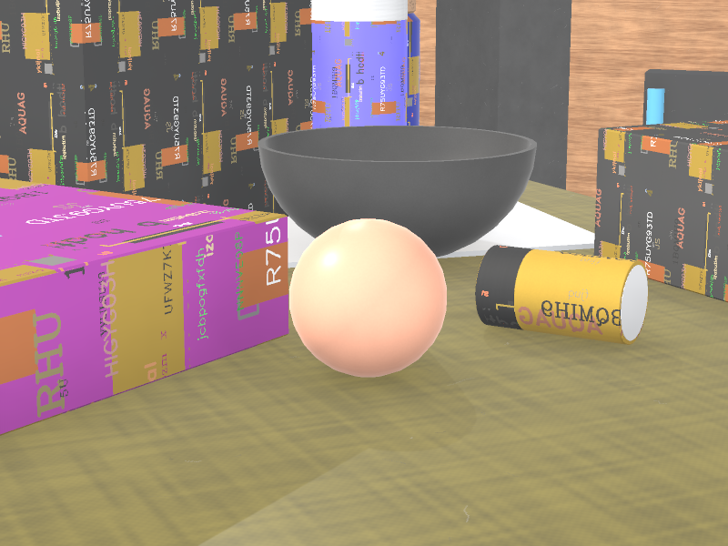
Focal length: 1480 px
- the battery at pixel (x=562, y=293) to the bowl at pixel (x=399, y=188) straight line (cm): 12.7
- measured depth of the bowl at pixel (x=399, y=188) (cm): 67.4
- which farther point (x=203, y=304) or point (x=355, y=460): point (x=203, y=304)
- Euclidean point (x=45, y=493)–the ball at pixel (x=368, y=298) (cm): 13.5
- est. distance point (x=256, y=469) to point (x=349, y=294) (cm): 8.6
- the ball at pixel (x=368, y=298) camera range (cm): 50.4
